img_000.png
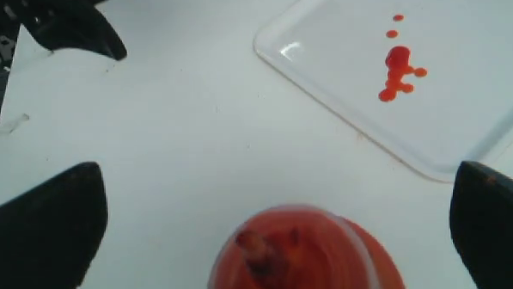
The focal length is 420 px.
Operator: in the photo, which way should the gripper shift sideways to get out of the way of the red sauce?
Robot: Left.
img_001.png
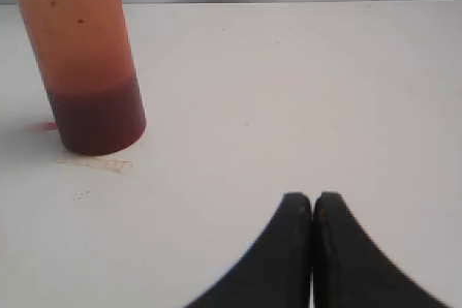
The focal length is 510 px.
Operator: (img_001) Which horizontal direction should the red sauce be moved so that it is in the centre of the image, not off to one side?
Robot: Right.
